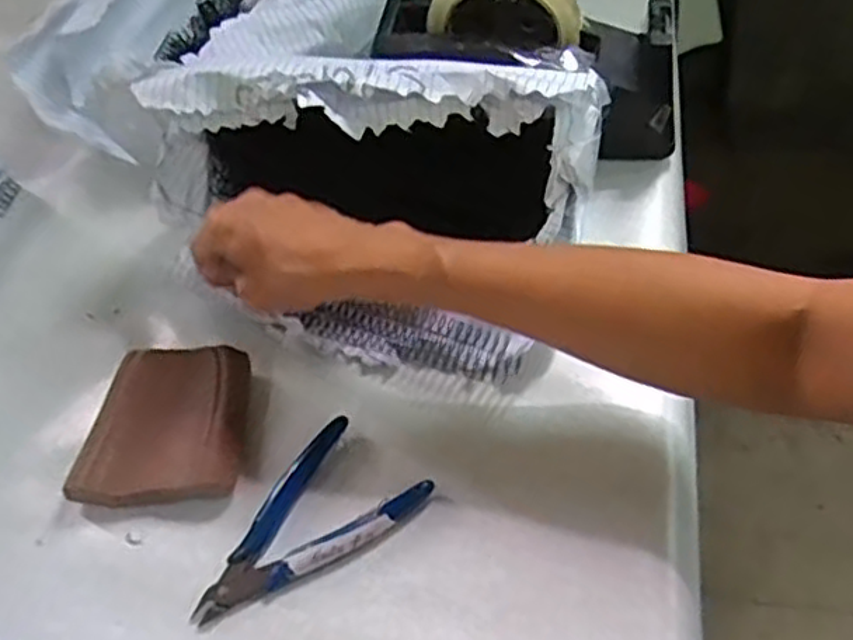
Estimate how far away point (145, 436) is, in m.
0.455
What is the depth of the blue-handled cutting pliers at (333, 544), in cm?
43.0
